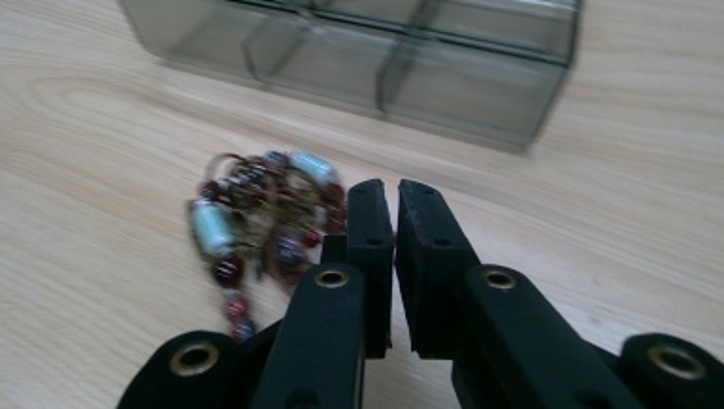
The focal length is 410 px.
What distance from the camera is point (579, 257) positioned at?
5.37 inches

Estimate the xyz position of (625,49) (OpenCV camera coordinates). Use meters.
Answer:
(0.131, -0.077, 0.203)

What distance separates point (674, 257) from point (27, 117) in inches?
10.47

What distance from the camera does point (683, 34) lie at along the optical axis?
0.687ft

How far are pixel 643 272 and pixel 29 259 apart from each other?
0.674 feet

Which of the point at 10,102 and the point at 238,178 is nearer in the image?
the point at 238,178

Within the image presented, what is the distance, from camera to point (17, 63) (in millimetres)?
207

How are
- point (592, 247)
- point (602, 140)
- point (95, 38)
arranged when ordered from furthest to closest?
point (95, 38) → point (602, 140) → point (592, 247)

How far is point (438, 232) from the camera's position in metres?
0.079

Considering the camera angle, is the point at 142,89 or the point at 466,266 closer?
the point at 466,266

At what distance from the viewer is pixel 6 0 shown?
0.246 m

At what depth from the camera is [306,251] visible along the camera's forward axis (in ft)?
0.413

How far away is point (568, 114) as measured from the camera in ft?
0.580

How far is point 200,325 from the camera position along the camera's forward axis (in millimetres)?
124

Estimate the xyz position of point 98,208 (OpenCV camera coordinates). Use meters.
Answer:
(-0.098, 0.001, 0.151)

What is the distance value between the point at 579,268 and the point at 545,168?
43 mm

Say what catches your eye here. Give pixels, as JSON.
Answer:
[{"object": "smoky clear compartment box", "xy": [362, 49]}]

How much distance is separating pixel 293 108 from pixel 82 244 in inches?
3.83
